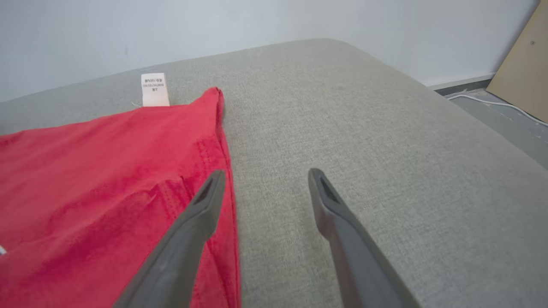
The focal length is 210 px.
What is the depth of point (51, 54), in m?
0.475
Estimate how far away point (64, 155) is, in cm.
17.6
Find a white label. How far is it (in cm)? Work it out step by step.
Pixel: (153, 80)
Opposite edges: (154, 73), (156, 106)
Apparent span = √((156 - 154)² + (106 - 73)²) = 33 px
Physical span ≈ 3.1 cm
Distance = focal length · physical span / apparent span = 210 · 3.1 / 33 = 19.7 cm
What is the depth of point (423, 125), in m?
0.198
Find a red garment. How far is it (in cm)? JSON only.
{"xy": [103, 176], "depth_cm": 15.6}
